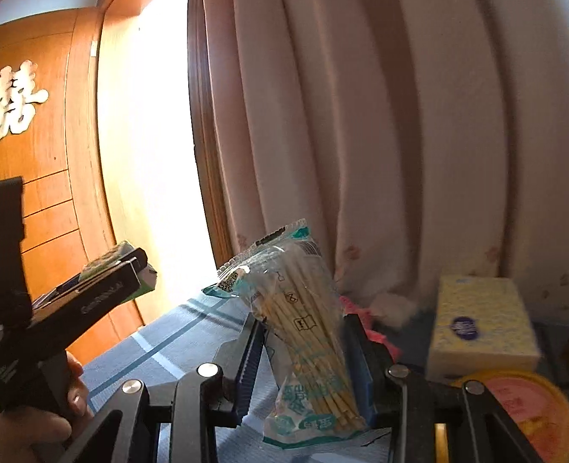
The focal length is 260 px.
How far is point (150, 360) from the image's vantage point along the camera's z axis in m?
0.240

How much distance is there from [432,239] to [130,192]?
1172mm

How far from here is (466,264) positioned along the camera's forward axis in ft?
0.753

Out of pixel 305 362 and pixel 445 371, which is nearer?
pixel 305 362

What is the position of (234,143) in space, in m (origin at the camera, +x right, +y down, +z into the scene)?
(-0.062, -0.108, 0.306)

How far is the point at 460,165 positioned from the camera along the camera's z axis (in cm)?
19.9

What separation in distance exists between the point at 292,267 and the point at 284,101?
8.65 inches

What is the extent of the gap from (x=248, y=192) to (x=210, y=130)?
17.5 cm

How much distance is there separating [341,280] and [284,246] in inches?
8.04

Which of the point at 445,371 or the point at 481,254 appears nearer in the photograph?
the point at 445,371

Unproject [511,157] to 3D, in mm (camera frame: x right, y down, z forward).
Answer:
(214, -78, 173)

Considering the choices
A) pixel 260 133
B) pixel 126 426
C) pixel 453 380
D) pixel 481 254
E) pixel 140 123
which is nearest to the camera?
pixel 126 426

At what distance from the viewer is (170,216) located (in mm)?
1003

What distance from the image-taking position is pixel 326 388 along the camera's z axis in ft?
0.284

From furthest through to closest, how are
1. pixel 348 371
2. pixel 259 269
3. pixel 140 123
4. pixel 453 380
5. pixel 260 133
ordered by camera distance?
pixel 140 123, pixel 260 133, pixel 453 380, pixel 259 269, pixel 348 371

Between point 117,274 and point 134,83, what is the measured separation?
3.489ft

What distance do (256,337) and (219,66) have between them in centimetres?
30.8

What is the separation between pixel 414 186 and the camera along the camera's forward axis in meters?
0.241

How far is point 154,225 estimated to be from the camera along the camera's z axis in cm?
114.6

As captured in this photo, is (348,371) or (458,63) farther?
(458,63)

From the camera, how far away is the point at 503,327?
13.9cm

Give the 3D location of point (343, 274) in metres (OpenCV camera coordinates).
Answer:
(0.070, 0.051, 0.304)

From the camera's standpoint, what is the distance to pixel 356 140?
0.744 feet
